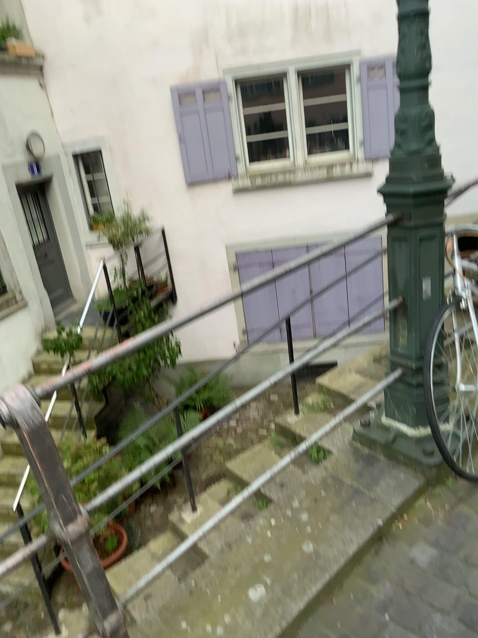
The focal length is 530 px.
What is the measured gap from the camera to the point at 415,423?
2090 mm

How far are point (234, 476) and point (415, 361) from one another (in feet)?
7.51

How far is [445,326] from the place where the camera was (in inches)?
80.6

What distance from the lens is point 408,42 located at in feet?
5.51

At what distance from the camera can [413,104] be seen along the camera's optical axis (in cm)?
174

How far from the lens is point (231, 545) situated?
184 cm

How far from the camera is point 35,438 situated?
1094mm

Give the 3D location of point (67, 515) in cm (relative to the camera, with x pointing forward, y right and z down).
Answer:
(115, -38, 43)

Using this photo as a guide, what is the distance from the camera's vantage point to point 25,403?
1.06 m

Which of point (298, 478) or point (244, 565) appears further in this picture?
point (298, 478)

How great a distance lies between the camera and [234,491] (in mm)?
3812

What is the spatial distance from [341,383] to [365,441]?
2365 mm

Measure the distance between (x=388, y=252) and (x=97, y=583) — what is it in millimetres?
1403

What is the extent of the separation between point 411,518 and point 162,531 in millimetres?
2378

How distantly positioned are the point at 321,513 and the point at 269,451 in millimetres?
2094

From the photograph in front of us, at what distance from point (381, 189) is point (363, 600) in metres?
1.34

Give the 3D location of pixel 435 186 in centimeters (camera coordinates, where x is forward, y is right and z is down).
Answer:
(176, 65, -43)

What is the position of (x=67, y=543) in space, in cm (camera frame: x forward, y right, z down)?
(120, -39, 51)

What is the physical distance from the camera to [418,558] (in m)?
1.73
